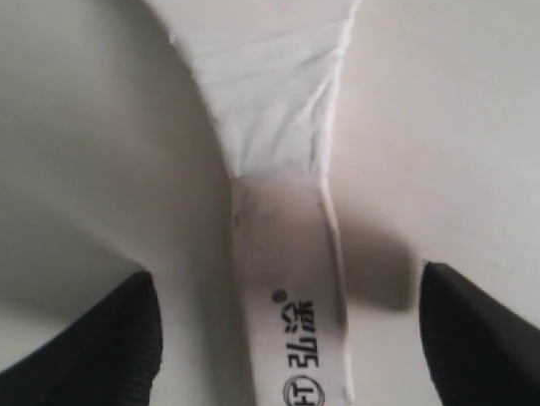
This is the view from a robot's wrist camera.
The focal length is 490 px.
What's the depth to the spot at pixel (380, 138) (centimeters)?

approx. 11.4 cm

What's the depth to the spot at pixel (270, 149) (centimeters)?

approx. 10.2 cm

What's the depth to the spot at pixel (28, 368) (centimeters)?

approx. 8.0 cm

